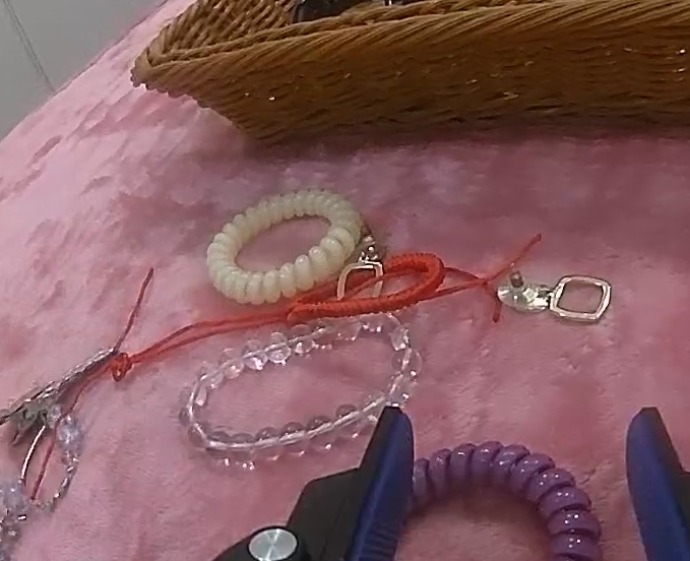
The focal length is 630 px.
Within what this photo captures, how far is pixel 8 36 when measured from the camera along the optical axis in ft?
3.36

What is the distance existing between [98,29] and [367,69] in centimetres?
123.2

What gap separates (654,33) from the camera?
14.5 centimetres

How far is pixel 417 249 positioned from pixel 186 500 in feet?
0.33

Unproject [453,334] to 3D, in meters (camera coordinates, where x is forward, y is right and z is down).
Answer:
(0.164, 0.029, 0.014)

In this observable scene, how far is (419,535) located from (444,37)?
13.4cm

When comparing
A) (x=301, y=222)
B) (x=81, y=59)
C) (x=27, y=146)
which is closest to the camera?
(x=301, y=222)

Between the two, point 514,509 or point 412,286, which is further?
point 412,286

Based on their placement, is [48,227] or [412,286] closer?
[412,286]

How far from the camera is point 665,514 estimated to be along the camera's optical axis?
8.0 cm

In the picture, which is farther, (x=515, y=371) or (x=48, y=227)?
(x=48, y=227)

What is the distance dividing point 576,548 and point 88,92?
1.570ft

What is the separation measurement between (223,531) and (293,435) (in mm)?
31

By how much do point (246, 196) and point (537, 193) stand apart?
0.386ft

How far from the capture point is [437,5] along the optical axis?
0.574 ft

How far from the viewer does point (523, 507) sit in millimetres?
124

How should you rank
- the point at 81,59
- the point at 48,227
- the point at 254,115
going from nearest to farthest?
the point at 254,115
the point at 48,227
the point at 81,59

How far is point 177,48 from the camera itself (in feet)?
0.87

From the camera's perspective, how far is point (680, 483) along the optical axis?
8.2 cm

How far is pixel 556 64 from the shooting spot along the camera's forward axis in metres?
0.18

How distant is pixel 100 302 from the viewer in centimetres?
23.9

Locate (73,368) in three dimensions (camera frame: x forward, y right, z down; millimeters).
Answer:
(216, -103, 31)

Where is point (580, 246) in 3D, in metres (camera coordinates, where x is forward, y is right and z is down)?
(0.167, 0.066, -0.010)
